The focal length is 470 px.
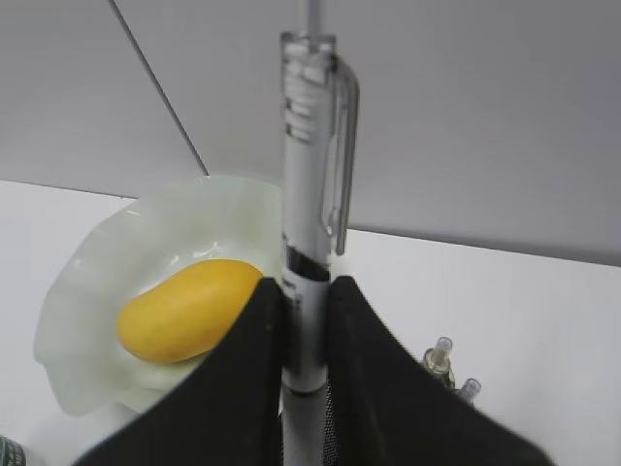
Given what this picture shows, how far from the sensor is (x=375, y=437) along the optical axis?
0.060 metres

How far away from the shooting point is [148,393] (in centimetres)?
33.1

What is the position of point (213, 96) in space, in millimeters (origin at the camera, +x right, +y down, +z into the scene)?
(-76, -92, 370)

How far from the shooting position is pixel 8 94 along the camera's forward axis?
0.471m

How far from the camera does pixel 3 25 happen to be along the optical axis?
1.270 feet

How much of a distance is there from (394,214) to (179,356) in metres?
0.200

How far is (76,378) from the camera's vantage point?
1.143 ft

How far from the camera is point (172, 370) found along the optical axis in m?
0.370

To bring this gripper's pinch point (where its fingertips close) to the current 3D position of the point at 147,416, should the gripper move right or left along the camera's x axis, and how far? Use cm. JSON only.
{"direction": "left", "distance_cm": 2.2}

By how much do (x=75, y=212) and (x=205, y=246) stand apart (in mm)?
204

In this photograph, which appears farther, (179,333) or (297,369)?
(179,333)

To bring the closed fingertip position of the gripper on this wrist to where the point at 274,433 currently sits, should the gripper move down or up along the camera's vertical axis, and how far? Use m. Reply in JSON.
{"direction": "down", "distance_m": 0.018}

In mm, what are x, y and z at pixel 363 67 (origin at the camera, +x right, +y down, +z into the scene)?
(31, -89, 289)

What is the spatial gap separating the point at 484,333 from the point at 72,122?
0.420 m

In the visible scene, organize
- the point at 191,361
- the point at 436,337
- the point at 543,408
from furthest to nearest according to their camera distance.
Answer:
1. the point at 191,361
2. the point at 436,337
3. the point at 543,408

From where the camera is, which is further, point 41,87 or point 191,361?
point 41,87

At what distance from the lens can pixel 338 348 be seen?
9.6cm

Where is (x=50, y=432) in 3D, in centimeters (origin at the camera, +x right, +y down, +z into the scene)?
(-19.8, 16.4, 36.2)

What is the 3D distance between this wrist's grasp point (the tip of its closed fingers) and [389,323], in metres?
0.241

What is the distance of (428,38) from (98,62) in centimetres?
26.8

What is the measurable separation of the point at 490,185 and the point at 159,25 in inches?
9.97

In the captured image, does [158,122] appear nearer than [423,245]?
No

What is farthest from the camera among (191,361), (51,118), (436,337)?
(51,118)

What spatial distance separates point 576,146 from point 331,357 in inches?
9.50

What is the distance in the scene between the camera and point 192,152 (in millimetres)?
449

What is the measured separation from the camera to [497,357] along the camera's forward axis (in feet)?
1.022

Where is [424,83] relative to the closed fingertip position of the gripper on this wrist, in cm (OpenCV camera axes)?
(6.8, -10.3, 16.3)
